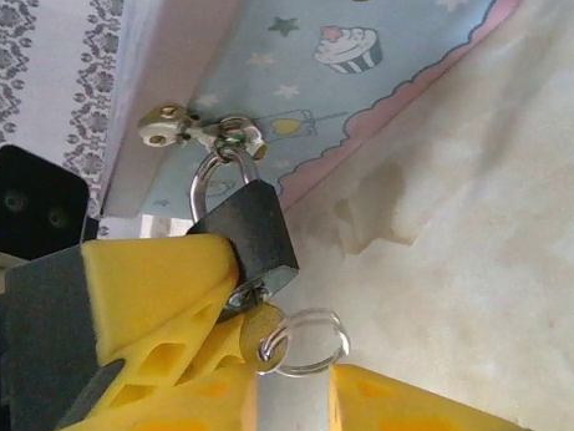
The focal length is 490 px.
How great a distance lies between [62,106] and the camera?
0.67m

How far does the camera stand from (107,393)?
113 millimetres

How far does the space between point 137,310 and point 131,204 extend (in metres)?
0.10

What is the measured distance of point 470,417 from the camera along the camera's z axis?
7.0 cm

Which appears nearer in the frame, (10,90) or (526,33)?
(526,33)

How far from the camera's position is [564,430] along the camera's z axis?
8.9 centimetres

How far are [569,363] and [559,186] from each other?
3.3 centimetres

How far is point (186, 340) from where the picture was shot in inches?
4.80

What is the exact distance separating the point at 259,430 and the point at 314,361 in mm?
57

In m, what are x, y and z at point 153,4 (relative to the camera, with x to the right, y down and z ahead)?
(-0.031, -0.048, 0.111)

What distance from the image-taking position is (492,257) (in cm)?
10.8

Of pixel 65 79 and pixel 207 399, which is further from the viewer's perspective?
pixel 65 79

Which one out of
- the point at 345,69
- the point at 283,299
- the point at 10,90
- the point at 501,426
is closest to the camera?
the point at 501,426

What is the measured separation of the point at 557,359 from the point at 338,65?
85 mm

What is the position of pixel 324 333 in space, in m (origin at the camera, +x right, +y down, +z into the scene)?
(0.013, 0.041, 0.172)

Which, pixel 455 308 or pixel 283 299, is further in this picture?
pixel 283 299

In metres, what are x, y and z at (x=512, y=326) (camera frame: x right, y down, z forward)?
(0.047, 0.023, 0.102)

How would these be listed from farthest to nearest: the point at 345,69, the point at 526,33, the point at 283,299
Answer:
1. the point at 283,299
2. the point at 345,69
3. the point at 526,33

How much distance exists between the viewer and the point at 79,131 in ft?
2.20

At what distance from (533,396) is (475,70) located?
0.249 feet

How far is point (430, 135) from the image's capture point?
0.13 metres

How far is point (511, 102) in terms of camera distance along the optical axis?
10.9 cm

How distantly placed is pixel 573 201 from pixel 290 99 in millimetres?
79
